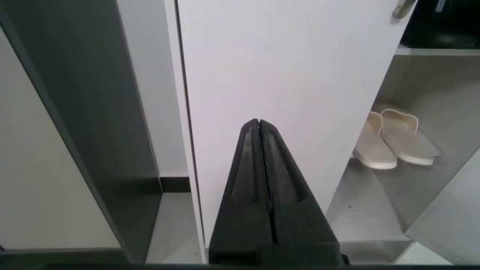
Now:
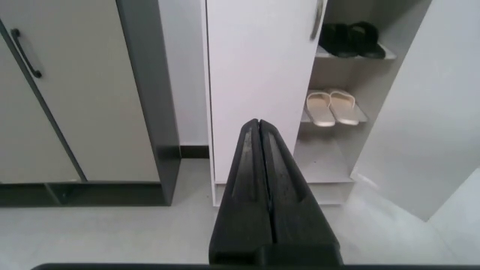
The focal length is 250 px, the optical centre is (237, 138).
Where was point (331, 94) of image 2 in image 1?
[381, 114]
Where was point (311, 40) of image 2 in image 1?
[395, 20]
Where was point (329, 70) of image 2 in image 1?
hidden
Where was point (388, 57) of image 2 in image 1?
out of view
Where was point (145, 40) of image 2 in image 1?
[71, 28]
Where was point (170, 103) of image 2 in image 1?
[140, 125]
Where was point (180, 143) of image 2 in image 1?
[159, 174]
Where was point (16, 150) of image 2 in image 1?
out of view
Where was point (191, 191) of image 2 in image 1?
[174, 245]
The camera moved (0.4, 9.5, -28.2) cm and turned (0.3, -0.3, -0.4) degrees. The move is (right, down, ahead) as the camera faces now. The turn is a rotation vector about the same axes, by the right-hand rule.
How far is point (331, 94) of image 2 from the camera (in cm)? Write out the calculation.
Match in image 1: (381, 114)
Lens distortion: small
Without the rotation = (381, 114) rotated by (-0.3, 0.3, 0.4) degrees = (383, 116)
Disparity in x = 383 − 331 = 52 px
Pixels from centre = 383 − 237 = 146 px
Depth = (focal length × move right − pixels from centre × move ahead) / disparity = (250 × 0.4 − 146 × (-28.2)) / 52 = (100 − (-4117.2)) / 52 = 4217.2 / 52 = 81.1 cm
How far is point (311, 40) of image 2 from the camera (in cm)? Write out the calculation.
Match in image 1: (395, 20)
Lens distortion: small
Without the rotation = (395, 20) rotated by (-0.3, 0.3, 0.4) degrees = (397, 22)
Disparity in x = 397 − 311 = 86 px
Pixels from centre = 397 − 237 = 160 px
Depth = (focal length × move right − pixels from centre × move ahead) / disparity = (250 × 0.4 − 160 × (-28.2)) / 86 = (100 − (-4512)) / 86 = 4612 / 86 = 53.6 cm
